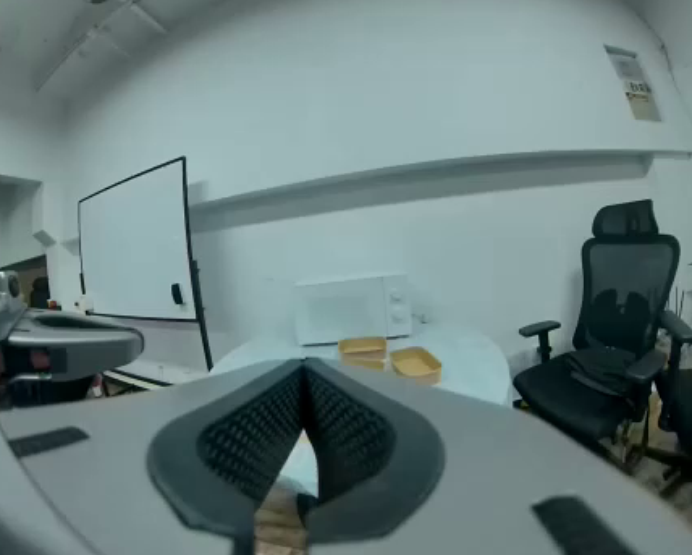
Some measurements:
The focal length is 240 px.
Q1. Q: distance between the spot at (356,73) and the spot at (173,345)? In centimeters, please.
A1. 211.1

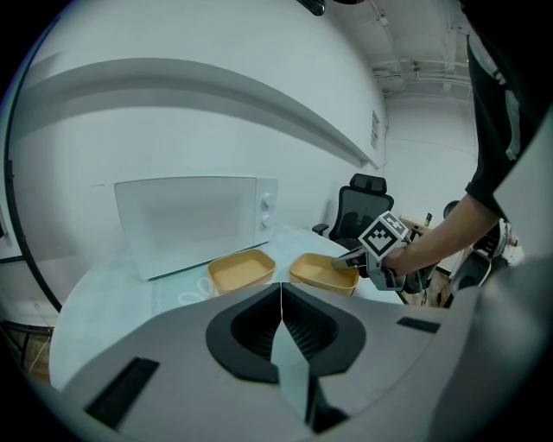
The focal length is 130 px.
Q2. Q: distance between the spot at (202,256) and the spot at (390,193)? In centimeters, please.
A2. 297.6

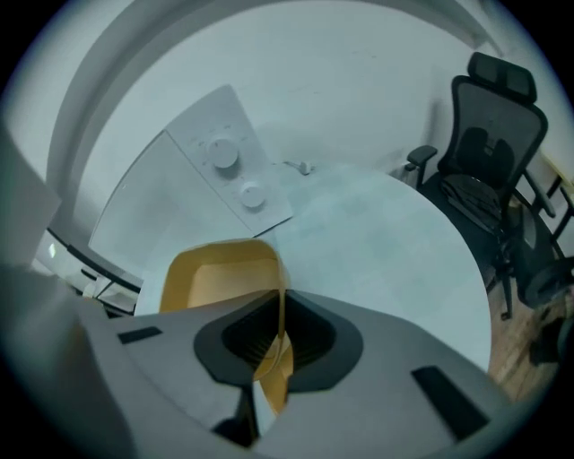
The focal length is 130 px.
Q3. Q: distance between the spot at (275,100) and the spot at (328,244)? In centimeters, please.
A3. 49.9

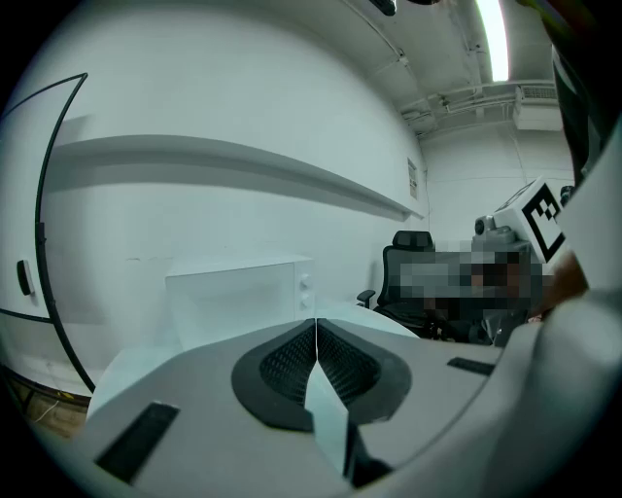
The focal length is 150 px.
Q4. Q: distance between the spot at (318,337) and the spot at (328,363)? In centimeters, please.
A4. 2.0

